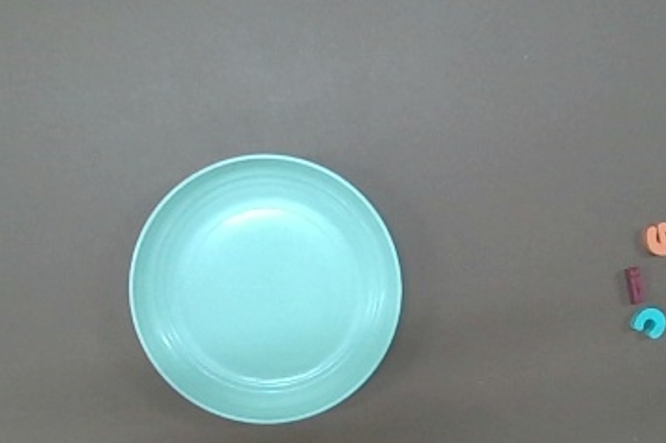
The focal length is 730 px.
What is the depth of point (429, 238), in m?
0.552
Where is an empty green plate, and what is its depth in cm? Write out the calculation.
Pixel: (264, 290)
Endpoints: (130, 289), (401, 289)
Span in the image = 401 - 130 = 271 px
Physical span ≈ 19.8 cm
Distance from the camera = focal length * physical span / span in the image = 730 * 19.8 / 271 = 53.3 cm
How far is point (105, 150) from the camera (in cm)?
53.7
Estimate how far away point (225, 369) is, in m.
0.554
